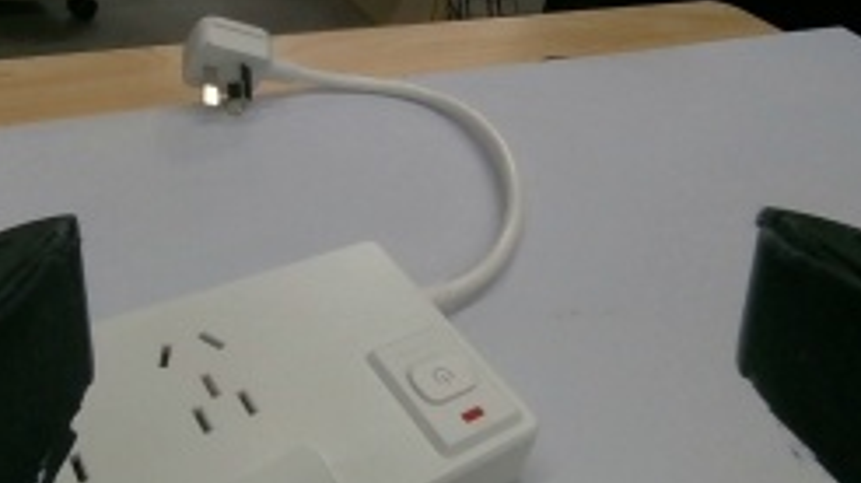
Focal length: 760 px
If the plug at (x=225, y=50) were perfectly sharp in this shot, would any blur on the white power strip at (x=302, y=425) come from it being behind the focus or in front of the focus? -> in front of the focus
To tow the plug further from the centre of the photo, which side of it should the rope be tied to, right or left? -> left
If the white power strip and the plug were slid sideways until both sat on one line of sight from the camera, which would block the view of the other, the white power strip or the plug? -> the white power strip
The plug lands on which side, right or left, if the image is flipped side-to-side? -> right
